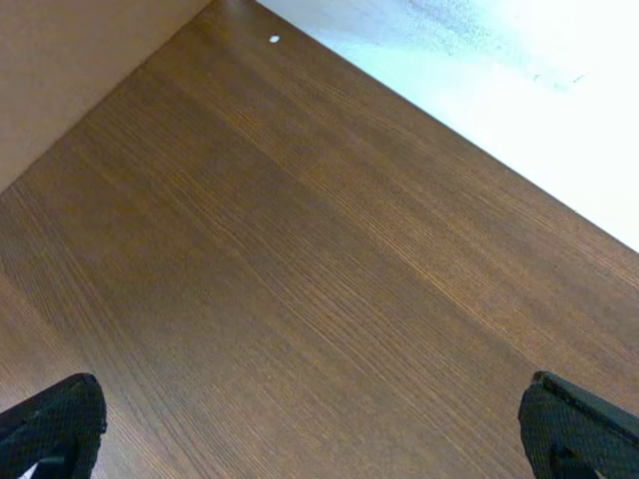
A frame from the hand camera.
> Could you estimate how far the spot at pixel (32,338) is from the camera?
Roughly 43.1 centimeters
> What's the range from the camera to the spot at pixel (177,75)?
Roughly 51.8 centimeters
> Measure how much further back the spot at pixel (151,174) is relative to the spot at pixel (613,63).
Roughly 19.7 centimeters
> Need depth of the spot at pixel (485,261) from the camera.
Roughly 41.9 centimeters
